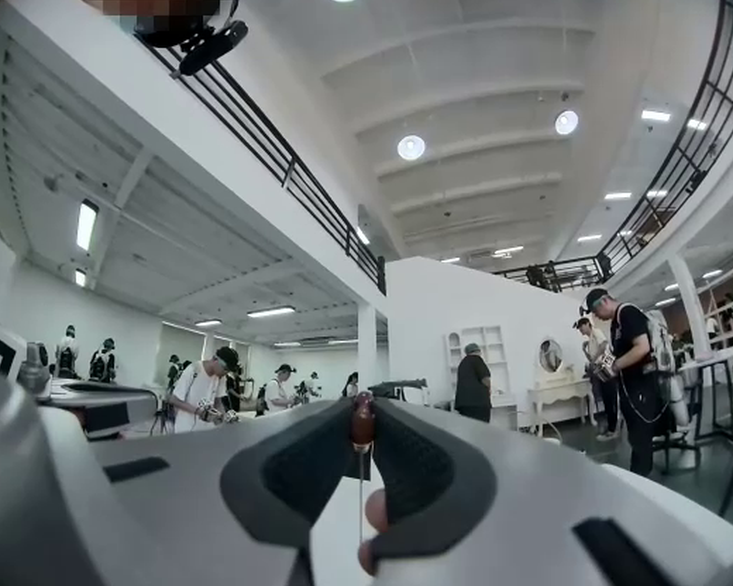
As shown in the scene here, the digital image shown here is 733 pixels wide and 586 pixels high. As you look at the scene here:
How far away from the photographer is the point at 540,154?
4590 mm

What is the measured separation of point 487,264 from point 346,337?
7.181 m

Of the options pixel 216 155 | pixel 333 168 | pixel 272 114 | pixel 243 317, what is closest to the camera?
pixel 216 155

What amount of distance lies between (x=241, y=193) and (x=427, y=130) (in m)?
5.202

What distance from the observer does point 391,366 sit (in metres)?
4.181

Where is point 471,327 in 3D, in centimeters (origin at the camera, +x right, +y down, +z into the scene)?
(197.8, 64.9, 375.2)

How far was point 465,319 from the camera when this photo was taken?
3.873 meters

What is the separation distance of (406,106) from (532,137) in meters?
3.496

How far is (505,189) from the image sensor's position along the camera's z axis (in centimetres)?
577.9

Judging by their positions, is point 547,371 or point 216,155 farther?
point 547,371

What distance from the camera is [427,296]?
4.392m

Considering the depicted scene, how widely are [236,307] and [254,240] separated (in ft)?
9.647

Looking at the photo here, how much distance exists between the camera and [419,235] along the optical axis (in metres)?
8.218

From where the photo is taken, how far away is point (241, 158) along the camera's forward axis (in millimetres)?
1546

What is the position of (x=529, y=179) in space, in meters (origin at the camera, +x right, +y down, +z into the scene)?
(5.204, -3.616, 5.360)

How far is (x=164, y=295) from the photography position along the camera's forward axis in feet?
12.533

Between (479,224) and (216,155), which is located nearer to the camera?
(216,155)

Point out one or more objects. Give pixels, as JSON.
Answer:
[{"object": "spoon", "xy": [362, 426]}]
